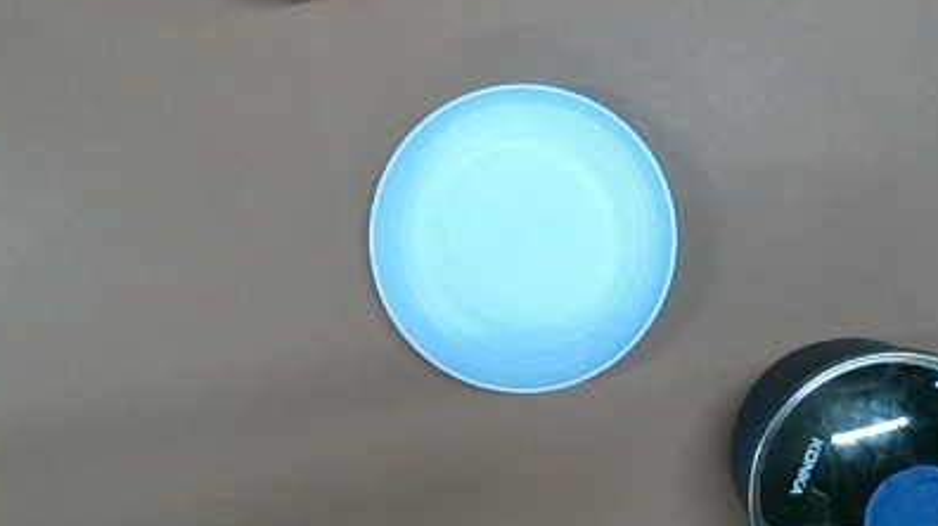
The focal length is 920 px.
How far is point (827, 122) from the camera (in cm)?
60.2
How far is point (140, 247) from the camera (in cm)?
62.1
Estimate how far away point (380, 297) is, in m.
0.620
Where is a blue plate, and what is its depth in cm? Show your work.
Position in the image: (524, 238)
Edge pixels: (413, 347), (631, 129)
Size in the image = √((631 - 413)² + (347 - 129)²) = 308 px
Actual size ≈ 20.0 cm
Distance = focal length · actual size / size in the image = 920 · 20.0 / 308 = 59.7 cm
